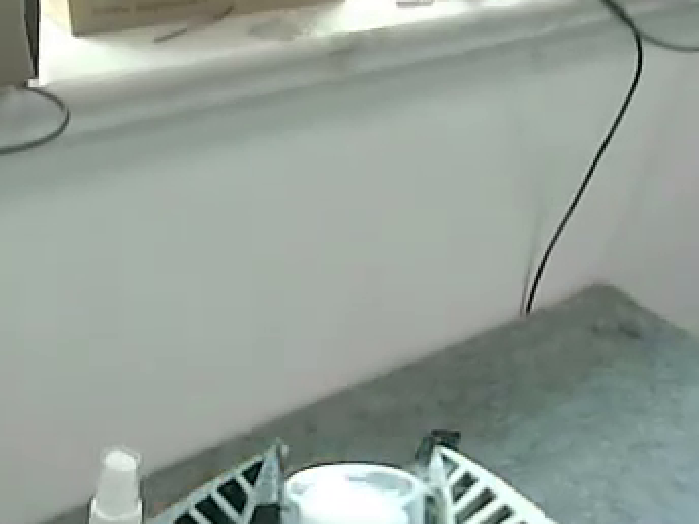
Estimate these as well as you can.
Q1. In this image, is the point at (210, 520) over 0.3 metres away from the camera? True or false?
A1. false

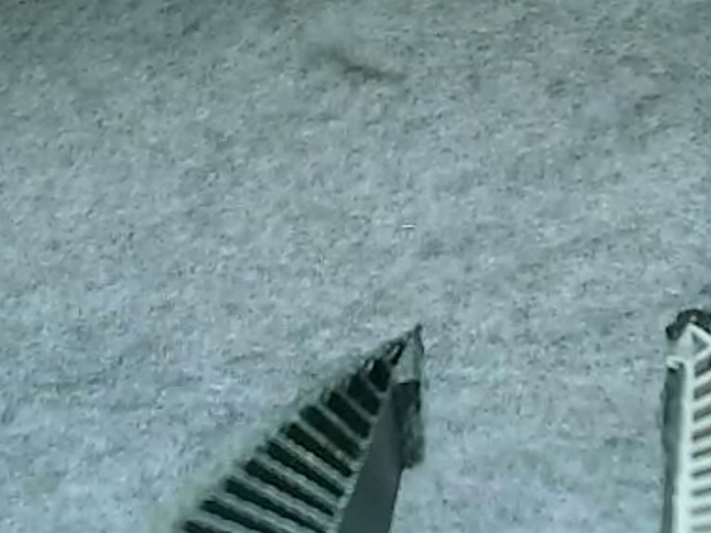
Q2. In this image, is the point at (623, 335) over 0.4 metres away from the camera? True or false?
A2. false

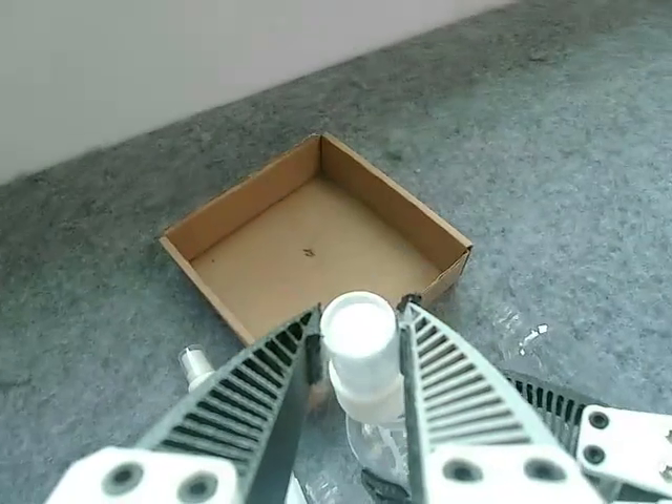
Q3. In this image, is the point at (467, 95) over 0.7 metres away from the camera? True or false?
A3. false

